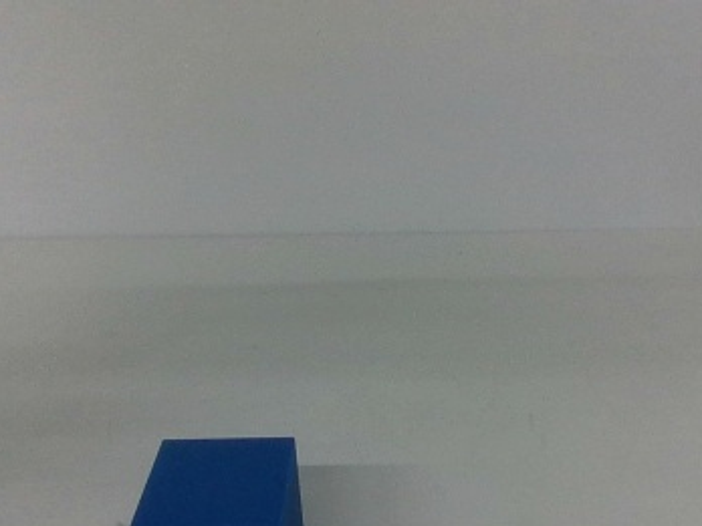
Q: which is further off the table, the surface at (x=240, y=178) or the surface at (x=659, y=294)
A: surface at (x=240, y=178)
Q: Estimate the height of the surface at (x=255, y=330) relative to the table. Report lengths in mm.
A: 0
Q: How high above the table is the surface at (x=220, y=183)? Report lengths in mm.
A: 38
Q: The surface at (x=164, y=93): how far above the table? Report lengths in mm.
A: 98
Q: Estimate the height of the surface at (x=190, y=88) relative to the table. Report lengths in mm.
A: 101
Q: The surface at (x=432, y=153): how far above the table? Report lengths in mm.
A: 56
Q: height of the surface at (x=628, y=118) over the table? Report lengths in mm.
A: 76
